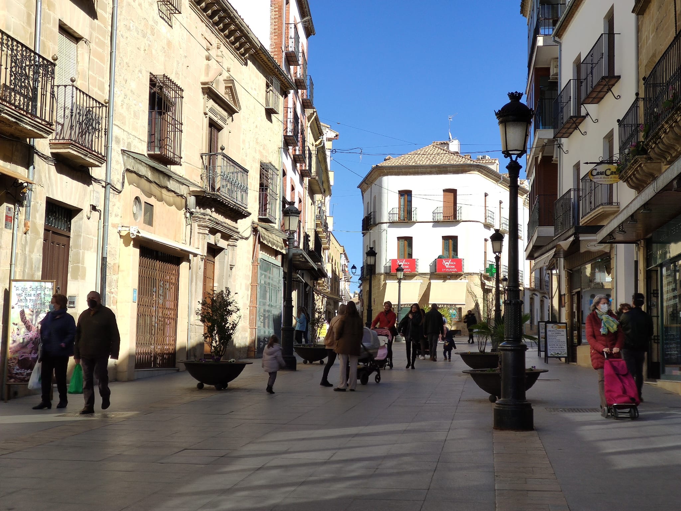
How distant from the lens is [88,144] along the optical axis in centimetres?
1381

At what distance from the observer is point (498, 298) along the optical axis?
25891mm

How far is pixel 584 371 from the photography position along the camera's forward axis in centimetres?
1956

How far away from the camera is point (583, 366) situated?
70.8 feet

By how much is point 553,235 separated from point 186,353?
505 inches

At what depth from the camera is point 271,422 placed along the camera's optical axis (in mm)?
9484

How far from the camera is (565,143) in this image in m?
24.9

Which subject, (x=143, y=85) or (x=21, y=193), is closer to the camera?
(x=21, y=193)

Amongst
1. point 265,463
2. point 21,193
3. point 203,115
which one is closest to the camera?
point 265,463

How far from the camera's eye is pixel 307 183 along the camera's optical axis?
38188 mm

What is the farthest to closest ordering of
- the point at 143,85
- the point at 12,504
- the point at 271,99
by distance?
1. the point at 271,99
2. the point at 143,85
3. the point at 12,504

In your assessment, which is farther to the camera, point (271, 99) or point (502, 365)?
point (271, 99)

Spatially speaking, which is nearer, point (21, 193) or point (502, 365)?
point (502, 365)

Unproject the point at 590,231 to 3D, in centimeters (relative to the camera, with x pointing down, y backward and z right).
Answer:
(-61, -1975, 627)

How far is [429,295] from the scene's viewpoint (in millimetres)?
57188

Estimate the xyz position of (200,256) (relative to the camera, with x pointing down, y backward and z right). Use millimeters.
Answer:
(38, -19750, -3531)

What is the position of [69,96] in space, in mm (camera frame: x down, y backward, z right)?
(-2714, -13461, -4646)

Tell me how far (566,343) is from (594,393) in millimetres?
9649

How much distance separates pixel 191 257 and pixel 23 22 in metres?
8.30

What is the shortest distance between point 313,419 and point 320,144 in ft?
113

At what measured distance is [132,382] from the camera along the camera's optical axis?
15.4 meters

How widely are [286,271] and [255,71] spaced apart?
8885 mm

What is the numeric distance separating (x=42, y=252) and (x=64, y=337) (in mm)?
2447
